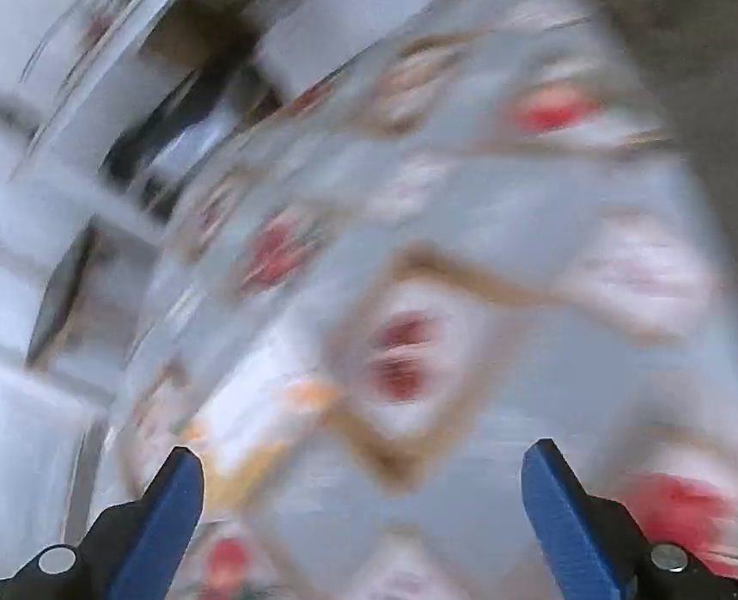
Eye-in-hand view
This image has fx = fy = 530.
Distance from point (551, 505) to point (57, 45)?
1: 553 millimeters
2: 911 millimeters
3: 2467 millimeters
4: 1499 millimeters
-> 4: 1499 millimeters
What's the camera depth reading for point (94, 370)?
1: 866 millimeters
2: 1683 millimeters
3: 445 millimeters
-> 2: 1683 millimeters
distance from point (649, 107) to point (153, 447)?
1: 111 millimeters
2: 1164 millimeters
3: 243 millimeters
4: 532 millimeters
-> 4: 532 millimeters
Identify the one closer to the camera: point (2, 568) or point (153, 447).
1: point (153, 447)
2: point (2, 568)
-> 1: point (153, 447)
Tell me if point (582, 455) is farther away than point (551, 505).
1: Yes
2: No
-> 1: Yes
